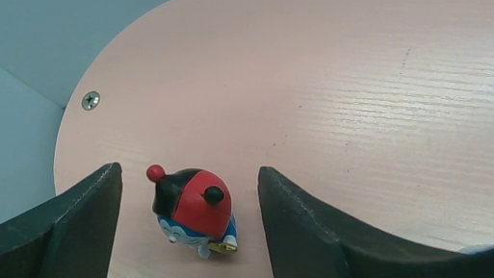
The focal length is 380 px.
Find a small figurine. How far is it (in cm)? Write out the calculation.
Pixel: (193, 203)
Opposite edges: (157, 215), (230, 202)
Size in pixels = √((230 − 157)² + (215 − 202)²) = 74 px
Physical size ≈ 2.7 cm
Depth = focal length × physical size ÷ size in pixels = 380 × 2.7 ÷ 74 = 13.9 cm
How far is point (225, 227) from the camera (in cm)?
13.7
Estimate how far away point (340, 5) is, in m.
0.188
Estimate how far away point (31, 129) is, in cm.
67.4
